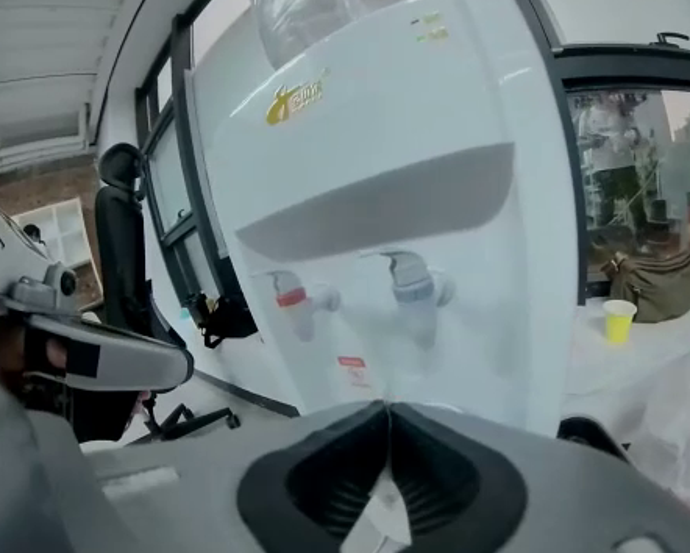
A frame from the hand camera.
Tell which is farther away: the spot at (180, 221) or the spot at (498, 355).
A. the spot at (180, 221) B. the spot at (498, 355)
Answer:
A
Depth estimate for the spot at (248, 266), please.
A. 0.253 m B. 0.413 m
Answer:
A
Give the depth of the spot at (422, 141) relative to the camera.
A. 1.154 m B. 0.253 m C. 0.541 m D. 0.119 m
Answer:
D
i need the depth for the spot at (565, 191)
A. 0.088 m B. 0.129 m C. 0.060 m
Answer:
A
